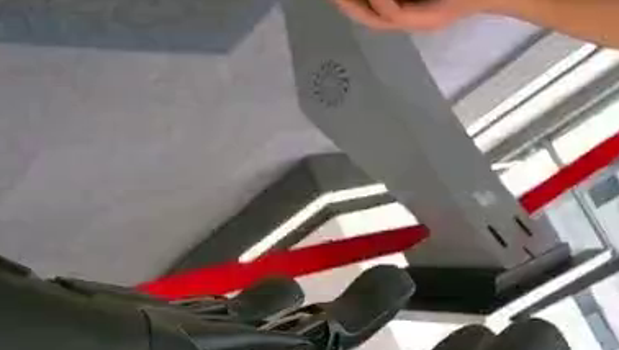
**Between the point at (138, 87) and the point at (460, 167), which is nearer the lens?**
the point at (460, 167)

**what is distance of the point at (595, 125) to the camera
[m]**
about 4.06 meters

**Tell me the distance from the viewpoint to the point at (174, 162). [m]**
about 2.77 meters

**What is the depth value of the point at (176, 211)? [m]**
about 3.25 meters

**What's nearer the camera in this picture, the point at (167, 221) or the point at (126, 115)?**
the point at (126, 115)

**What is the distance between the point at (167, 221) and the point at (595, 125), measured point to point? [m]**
about 2.50 meters

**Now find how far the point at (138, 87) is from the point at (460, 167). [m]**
about 1.20 meters

